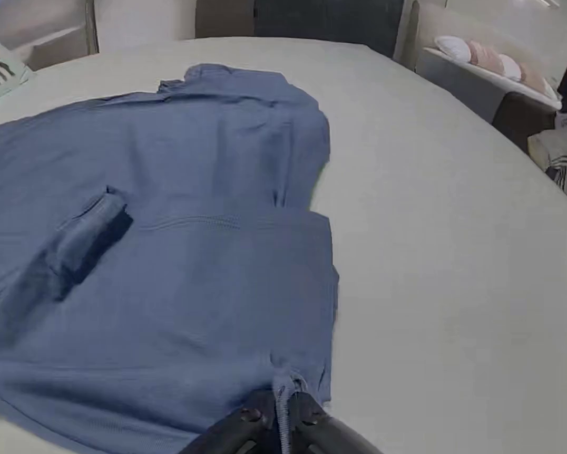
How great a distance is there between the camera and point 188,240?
0.577 ft

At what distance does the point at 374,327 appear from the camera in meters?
0.15

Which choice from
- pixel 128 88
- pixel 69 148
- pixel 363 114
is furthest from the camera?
pixel 128 88

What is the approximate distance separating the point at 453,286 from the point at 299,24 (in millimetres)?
2887

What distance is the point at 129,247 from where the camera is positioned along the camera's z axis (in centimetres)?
17.0

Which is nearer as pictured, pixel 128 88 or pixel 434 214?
pixel 434 214

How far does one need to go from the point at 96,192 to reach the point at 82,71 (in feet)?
2.71

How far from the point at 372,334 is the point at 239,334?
2.66 inches

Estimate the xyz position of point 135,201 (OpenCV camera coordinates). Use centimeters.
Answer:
(-10.7, -2.1, 20.2)

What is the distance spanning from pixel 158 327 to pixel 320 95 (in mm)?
410

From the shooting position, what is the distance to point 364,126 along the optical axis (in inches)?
13.79

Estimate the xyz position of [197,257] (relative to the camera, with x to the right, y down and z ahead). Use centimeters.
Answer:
(-5.0, 1.7, 17.1)

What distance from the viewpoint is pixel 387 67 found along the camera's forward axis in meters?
0.75

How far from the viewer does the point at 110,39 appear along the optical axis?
2133 millimetres

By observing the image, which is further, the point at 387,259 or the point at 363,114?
the point at 363,114

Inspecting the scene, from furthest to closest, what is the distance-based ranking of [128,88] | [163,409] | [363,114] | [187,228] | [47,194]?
[128,88], [363,114], [47,194], [187,228], [163,409]

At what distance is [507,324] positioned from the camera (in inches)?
5.88

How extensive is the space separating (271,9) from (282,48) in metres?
1.98

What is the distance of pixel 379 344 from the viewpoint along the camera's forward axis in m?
0.14

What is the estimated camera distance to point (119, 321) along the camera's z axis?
13.4 cm

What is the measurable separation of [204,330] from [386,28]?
10.259 feet

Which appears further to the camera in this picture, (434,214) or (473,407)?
(434,214)

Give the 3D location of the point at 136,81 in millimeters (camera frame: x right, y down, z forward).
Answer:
(-288, -294, 509)
